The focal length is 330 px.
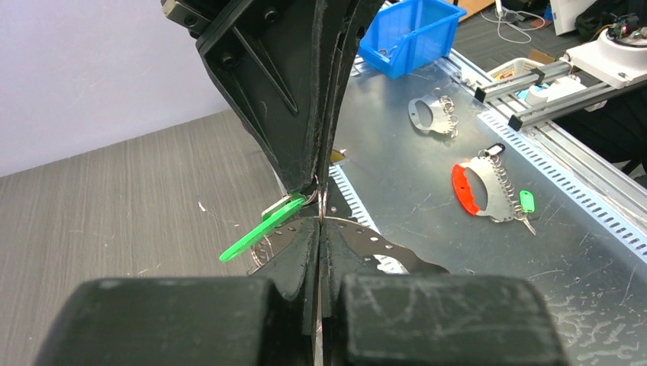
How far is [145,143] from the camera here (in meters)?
0.77

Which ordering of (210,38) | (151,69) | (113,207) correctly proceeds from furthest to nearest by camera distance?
(151,69) → (113,207) → (210,38)

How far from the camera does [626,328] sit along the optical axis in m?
0.44

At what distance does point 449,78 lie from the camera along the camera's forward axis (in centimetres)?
83.2

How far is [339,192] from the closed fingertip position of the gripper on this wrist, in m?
0.48

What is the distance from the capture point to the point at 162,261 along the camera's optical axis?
56.5cm

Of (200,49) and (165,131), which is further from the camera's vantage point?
(165,131)

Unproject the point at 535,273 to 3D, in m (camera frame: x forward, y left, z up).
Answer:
(0.493, -0.320, -0.133)

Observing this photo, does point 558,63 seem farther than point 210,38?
Yes

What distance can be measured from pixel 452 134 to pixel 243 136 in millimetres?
460

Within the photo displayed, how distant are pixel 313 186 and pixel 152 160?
693mm

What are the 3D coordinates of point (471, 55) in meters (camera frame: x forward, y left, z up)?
(2.366, -1.069, 0.940)

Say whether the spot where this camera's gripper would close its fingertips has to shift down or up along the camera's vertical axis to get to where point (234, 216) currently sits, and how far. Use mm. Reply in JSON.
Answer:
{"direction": "down", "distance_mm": 40}

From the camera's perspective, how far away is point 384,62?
0.82 metres

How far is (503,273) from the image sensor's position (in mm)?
498

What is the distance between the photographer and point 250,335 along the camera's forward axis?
0.107ft

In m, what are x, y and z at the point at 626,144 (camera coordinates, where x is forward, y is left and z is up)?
(0.778, -0.722, 0.097)

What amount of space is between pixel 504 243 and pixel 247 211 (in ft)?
1.46

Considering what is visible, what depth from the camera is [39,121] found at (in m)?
0.71

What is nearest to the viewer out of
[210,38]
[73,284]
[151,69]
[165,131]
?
[210,38]

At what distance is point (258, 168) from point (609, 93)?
78.5 centimetres

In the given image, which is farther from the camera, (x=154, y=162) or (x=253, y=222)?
(x=154, y=162)

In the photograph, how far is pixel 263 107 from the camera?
0.15m

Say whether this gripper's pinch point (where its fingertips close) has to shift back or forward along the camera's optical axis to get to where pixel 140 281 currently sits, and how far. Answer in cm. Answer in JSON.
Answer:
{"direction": "back", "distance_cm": 11.5}

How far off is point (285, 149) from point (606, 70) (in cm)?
89.3

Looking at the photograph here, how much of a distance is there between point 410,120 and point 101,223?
2.202 ft

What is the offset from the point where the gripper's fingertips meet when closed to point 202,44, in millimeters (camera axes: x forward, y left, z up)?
(2, 53, 83)
